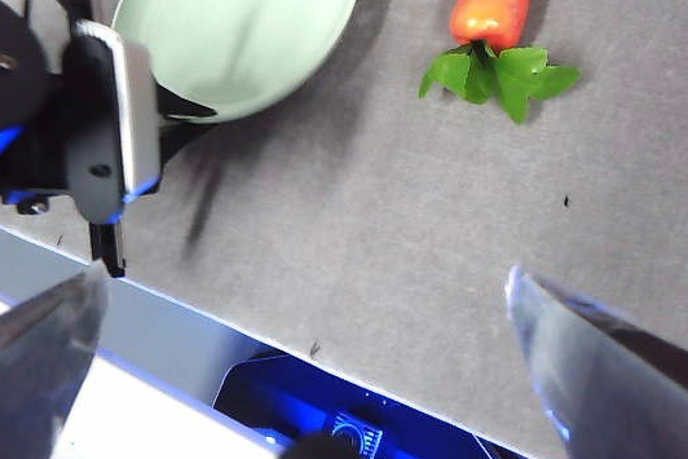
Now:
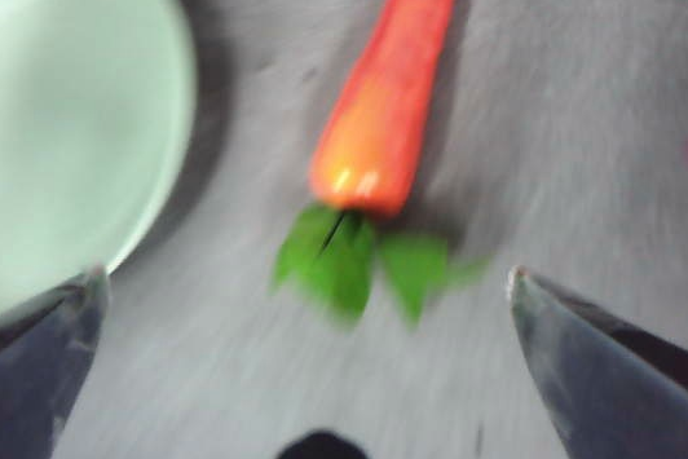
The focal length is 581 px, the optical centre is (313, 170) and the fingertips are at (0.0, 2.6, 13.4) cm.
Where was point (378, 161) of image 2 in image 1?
[498, 12]
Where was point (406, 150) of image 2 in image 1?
[518, 7]
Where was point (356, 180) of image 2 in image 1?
[482, 23]
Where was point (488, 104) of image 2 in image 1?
out of view
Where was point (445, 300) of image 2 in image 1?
[543, 118]
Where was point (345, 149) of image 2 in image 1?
[475, 5]
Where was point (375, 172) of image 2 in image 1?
[496, 19]
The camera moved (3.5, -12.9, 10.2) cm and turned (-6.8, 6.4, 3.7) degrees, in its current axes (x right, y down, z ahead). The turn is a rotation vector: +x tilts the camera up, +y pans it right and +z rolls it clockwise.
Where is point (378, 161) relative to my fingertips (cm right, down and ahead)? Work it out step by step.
Same point in image 1: (498, 12)
Lens distortion: small
Without the rotation = (498, 12) rotated by (6.8, -6.4, -3.7) degrees = (422, -69)
Disparity in y = -69 - 161 = -230 px
Pixels from centre = -69 - 170 = -239 px
Depth = (focal length × move down - pixels from centre × move ahead) / disparity = (581 × (-12.9) - (-239) × 10.2) / (-230) = (-7494.9 - (-2437.8)) / (-230) = -5057.1 / (-230) = 22.0 cm
Right of the camera = (x - centre x) × depth / focal length = (378 - 313) × 22.0 / 581 = 2.5 cm
Down from the camera = (y - centre y) × depth / focal length = (161 - 170) × 22.0 / 581 = -0.3 cm
Offset = (right, down, depth) - fingertips = (2.5, -0.3, 22.0) - (0.0, 2.6, 13.4) = (2.5, -2.9, 8.6) cm
Would closing now pinch that exact spot? no
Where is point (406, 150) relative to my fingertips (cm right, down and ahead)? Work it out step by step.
Same point in image 1: (518, 7)
Lens distortion: small
Without the rotation = (518, 7) rotated by (6.8, -6.4, -3.7) degrees = (441, -75)
Disparity in y = -75 - 150 = -225 px
Pixels from centre = -75 - 170 = -245 px
Depth = (focal length × move down - pixels from centre × move ahead) / disparity = (581 × (-12.9) - (-245) × 10.2) / (-225) = (-7494.9 - (-2499)) / (-225) = -4995.9 / (-225) = 22.2 cm
Right of the camera = (x - centre x) × depth / focal length = (406 - 313) × 22.2 / 581 = 3.6 cm
Down from the camera = (y - centre y) × depth / focal length = (150 - 170) × 22.2 / 581 = -0.8 cm
Offset = (right, down, depth) - fingertips = (3.6, -0.8, 22.2) - (0.0, 2.6, 13.4) = (3.6, -3.4, 8.8) cm
Would closing now pinch that exact spot? no
